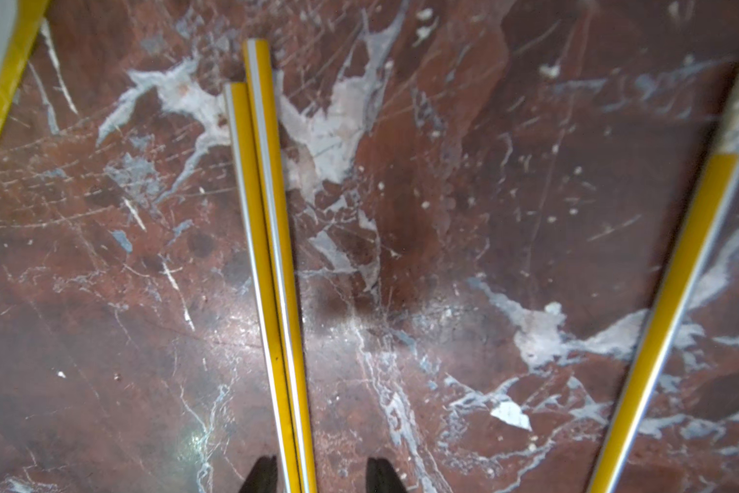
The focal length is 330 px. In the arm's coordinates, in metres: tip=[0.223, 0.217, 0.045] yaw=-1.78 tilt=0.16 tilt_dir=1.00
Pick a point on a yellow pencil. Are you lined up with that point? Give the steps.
Yellow pencil: pixel (258, 49)
Going straight down, the gripper lands at: (338, 376)
Offset right in the picture: about -0.024 m
Offset up in the picture: about 0.102 m
Picture right, in the arm's axes = (cos(yaw), sin(yaw)) = (cos(-1.78), sin(-1.78)) = (-0.208, -0.978)
Picture up, in the arm's axes = (-sin(yaw), cos(yaw)) = (0.978, -0.208)
Move = offset right * picture right + offset up * picture up = -0.024 * (-0.208, -0.978) + 0.102 * (0.978, -0.208) = (0.105, 0.002) m
New position = tip + move = (0.223, 0.217) + (0.105, 0.002) = (0.328, 0.219) m
Length of the move = sqrt(0.105^2 + 0.002^2) = 0.105 m
Lined up (within 0.02 m)? 0.105 >= 0.02, so no
